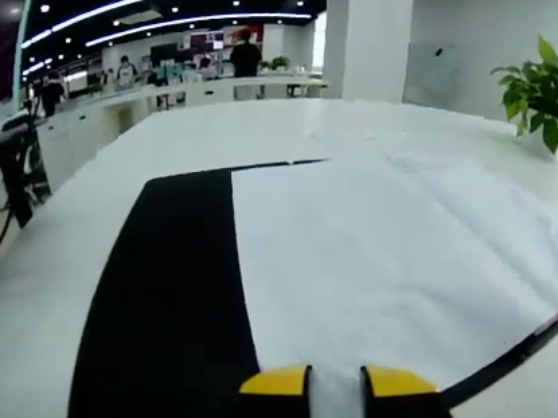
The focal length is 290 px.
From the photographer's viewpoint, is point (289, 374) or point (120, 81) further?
point (120, 81)

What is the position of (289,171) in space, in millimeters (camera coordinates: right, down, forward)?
(12, -44, 327)

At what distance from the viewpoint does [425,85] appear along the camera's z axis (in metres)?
2.945

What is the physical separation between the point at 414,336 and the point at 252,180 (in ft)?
0.757

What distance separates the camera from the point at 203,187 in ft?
0.998

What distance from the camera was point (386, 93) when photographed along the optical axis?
267.5 cm

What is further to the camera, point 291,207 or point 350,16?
point 350,16

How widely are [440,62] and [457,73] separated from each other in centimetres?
28.0

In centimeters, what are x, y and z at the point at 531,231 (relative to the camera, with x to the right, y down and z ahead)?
(23.6, 1.6, 18.8)

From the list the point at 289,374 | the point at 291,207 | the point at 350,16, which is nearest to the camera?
the point at 289,374

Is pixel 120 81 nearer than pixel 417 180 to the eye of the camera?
No

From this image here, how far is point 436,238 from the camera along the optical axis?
0.630 feet

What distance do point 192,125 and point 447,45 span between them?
3208 millimetres

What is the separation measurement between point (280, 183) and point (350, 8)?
108.30 inches

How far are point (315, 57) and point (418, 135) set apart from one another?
654.7 cm

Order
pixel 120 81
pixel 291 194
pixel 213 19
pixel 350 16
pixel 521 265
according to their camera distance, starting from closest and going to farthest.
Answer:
1. pixel 521 265
2. pixel 291 194
3. pixel 350 16
4. pixel 120 81
5. pixel 213 19

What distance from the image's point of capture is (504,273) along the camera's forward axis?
149 millimetres

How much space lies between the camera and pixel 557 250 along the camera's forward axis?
0.160 meters

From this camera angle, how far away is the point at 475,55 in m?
2.159

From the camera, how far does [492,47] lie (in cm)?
191.4

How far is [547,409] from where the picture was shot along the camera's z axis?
6.6cm

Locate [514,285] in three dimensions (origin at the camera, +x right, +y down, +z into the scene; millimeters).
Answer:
(158, 50, 138)

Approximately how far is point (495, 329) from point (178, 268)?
20.7 cm
